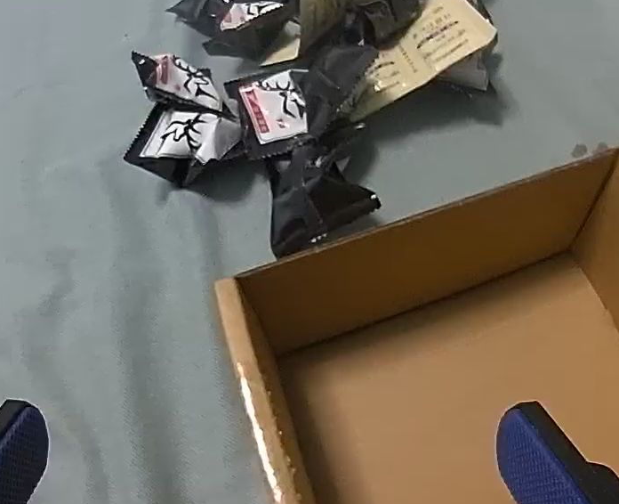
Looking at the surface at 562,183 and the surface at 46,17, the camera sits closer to the surface at 562,183.
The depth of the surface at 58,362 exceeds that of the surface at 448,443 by 4 cm.
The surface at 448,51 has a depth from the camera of 28 cm.
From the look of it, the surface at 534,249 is 24 cm from the camera.
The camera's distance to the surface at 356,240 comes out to 19 cm.
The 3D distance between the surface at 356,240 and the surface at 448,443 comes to 10 cm.
